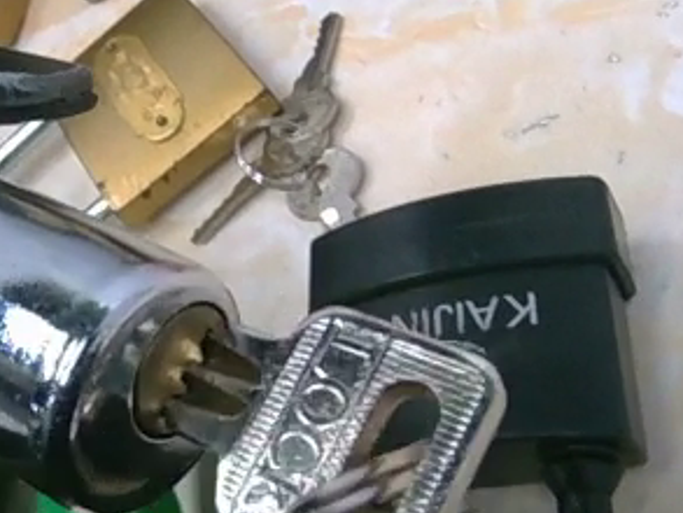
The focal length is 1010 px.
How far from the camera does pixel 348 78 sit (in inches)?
10.20

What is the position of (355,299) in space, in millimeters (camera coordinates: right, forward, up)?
(2, 192, -8)

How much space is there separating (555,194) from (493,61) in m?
0.067

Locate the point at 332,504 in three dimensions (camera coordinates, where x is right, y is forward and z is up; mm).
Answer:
(-1, 69, -17)

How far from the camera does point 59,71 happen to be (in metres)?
0.106

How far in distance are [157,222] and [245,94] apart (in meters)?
0.041

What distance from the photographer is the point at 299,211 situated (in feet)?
0.794

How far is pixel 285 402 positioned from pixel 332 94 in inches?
7.44

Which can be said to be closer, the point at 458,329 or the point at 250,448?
the point at 250,448

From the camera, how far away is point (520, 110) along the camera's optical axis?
0.231 m

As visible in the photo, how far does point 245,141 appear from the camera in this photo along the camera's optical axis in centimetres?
26.0

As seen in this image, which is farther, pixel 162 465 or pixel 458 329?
pixel 458 329

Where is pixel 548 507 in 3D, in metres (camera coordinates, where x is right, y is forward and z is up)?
(0.035, 0.184, -0.043)

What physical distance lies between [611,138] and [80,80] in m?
0.138

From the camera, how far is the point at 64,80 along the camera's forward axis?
0.105 metres

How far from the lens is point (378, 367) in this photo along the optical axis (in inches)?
2.80

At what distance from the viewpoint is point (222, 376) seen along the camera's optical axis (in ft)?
0.253

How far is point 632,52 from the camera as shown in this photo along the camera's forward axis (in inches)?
8.96

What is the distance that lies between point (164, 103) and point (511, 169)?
91 millimetres

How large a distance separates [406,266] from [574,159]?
53 mm
